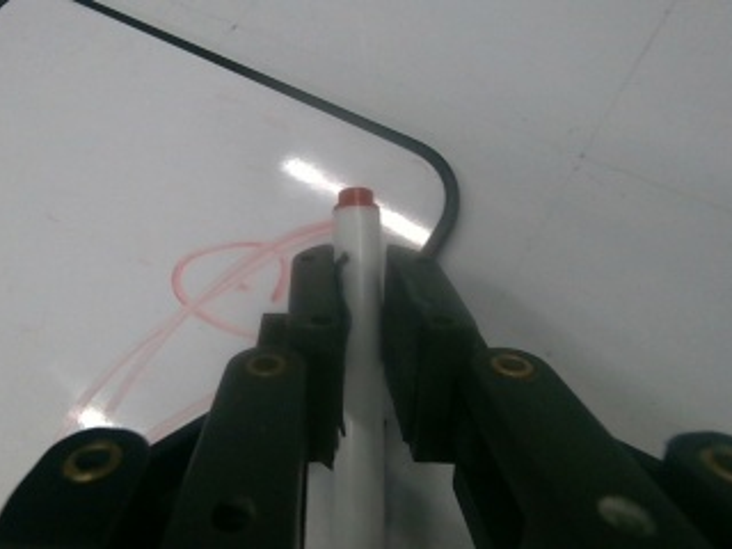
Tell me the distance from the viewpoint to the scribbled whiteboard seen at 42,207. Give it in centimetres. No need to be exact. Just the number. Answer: 15
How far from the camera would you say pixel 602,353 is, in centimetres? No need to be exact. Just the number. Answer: 12
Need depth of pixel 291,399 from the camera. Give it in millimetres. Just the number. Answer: 63
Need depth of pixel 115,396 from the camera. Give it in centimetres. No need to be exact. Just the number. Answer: 12
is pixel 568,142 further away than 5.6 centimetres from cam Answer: Yes
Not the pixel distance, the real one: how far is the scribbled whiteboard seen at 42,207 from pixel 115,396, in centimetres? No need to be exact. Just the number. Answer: 7
